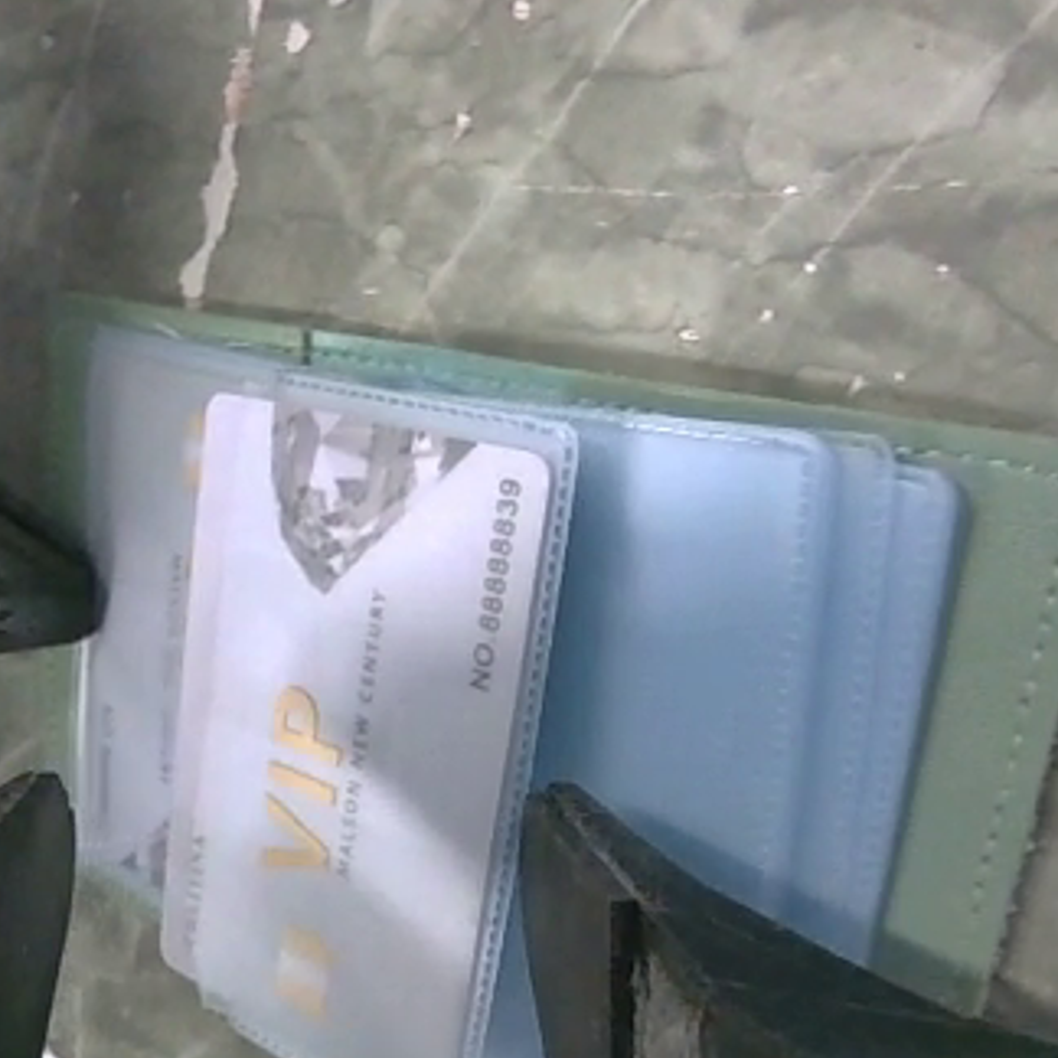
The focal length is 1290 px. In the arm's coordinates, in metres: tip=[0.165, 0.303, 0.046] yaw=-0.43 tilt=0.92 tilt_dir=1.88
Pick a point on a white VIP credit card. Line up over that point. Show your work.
White VIP credit card: pixel (373, 576)
Spot straight below the gripper: (394, 762)
Error right in the image ≈ -0.004 m
Error up in the image ≈ 0.022 m
Image right, in the arm's axes = (cos(yaw), sin(yaw)) = (cos(-0.43), sin(-0.43)) = (0.909, -0.417)
Image up, in the arm's axes = (-sin(yaw), cos(yaw)) = (0.417, 0.909)
Move = error right × image right + error up × image up = -0.004 × (0.909, -0.417) + 0.022 × (0.417, 0.909) = (0.006, 0.022) m
Target = tip + move = (0.165, 0.303) + (0.006, 0.022) = (0.171, 0.325) m
Distance to move = √(0.006² + 0.022²) = 0.023 m
Lined up before moving (within 0.02 m)? 0.023 ≥ 0.02, so no
